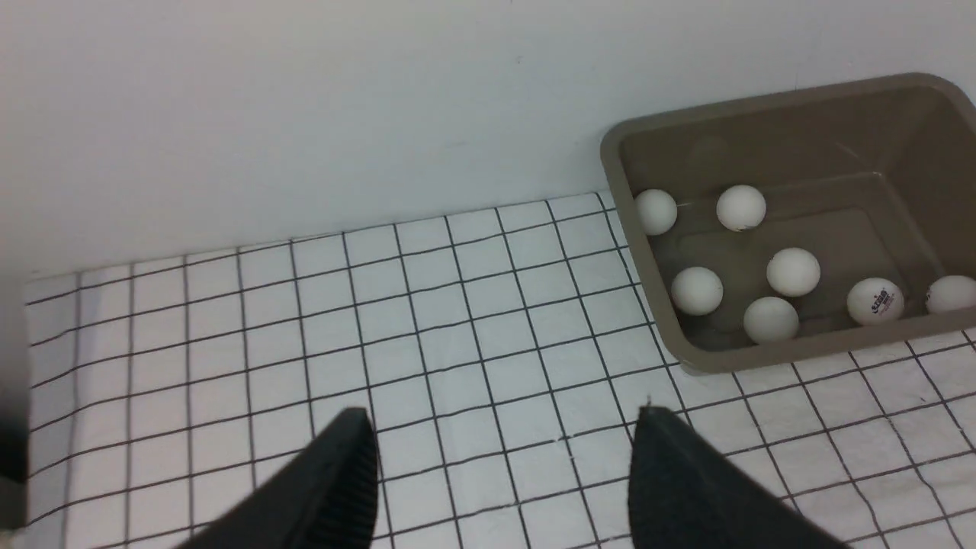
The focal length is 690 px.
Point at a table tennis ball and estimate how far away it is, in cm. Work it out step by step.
Position in the image: (696, 287)
Opposite edges: (697, 267), (697, 315)
Apparent span = 315 - 267 = 48 px
Physical span: about 4.0 cm
Distance = focal length * physical span / apparent span = 690 * 4.0 / 48 = 57.5 cm
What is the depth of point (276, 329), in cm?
62.5
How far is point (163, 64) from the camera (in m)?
0.474
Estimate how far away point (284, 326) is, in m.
0.626
